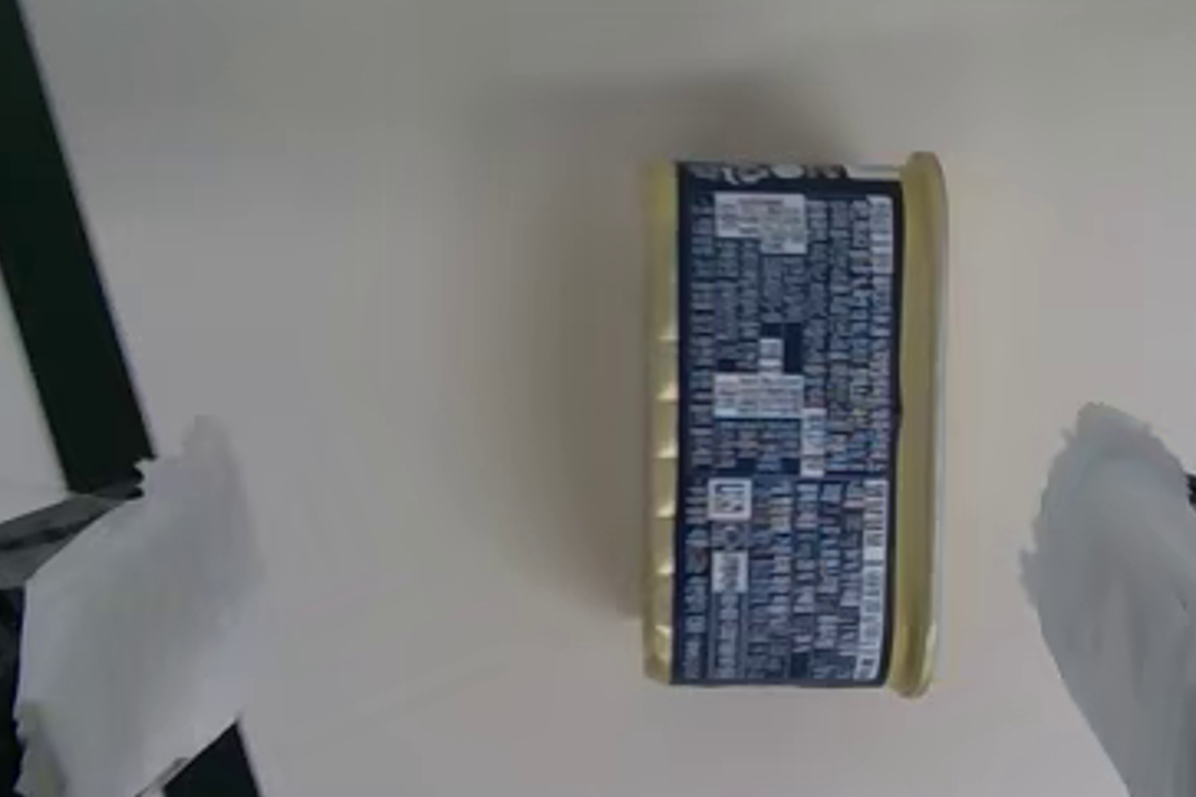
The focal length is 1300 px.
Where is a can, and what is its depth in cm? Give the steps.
Position in the image: (789, 426)
Endpoints: (791, 685), (796, 165)
Apparent size = √((796 - 791)² + (685 - 165)²) = 520 px
Physical size ≈ 8.8 cm
Distance from the camera = focal length · physical size / apparent size = 1300 · 8.8 / 520 = 22.0 cm
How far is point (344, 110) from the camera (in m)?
0.254
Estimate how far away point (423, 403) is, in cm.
26.4
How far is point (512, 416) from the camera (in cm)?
26.7
